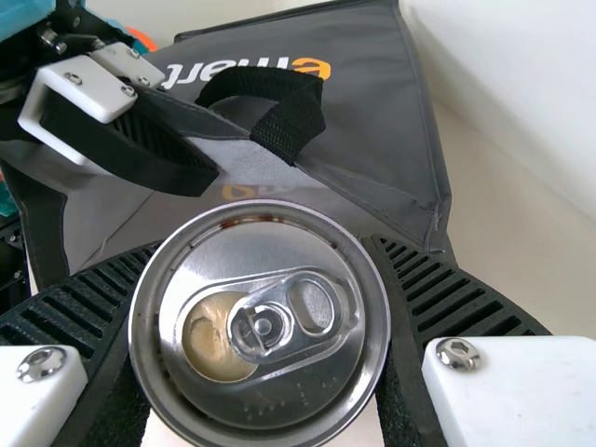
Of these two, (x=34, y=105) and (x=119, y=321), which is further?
(x=34, y=105)

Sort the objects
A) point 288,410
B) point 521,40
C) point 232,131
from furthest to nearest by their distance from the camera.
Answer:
point 521,40 → point 232,131 → point 288,410

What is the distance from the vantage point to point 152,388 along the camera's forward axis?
2.93 inches

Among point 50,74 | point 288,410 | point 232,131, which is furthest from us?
point 232,131

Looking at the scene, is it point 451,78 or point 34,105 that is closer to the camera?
point 34,105

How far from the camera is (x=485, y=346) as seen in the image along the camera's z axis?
0.215ft

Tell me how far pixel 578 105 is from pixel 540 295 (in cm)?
17.8

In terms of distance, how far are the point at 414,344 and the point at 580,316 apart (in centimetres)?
35.9

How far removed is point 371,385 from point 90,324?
0.06 metres

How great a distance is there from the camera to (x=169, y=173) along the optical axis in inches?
7.90

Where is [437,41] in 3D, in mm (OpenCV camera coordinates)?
(166, -218, 435)

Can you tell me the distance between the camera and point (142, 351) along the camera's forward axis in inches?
3.01

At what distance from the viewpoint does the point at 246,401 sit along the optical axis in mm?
76

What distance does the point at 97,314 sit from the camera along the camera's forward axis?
0.276ft

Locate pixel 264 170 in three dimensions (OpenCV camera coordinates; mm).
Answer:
(-22, -34, 237)

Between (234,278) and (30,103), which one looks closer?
(234,278)

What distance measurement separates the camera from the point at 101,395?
0.07 meters

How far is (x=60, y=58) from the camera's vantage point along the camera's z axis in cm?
18.0

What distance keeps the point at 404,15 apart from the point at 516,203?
0.27 meters

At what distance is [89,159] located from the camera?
0.19 meters

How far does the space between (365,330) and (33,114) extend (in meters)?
0.19

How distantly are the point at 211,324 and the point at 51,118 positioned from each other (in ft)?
0.53

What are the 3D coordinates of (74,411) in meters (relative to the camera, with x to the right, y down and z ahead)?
(-0.039, 0.033, 0.063)
